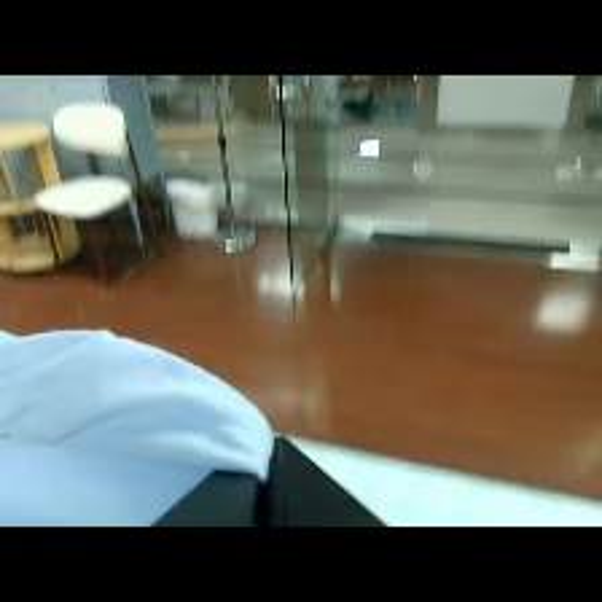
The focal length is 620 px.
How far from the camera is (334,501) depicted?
0.14 m

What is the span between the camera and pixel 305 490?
0.503 ft
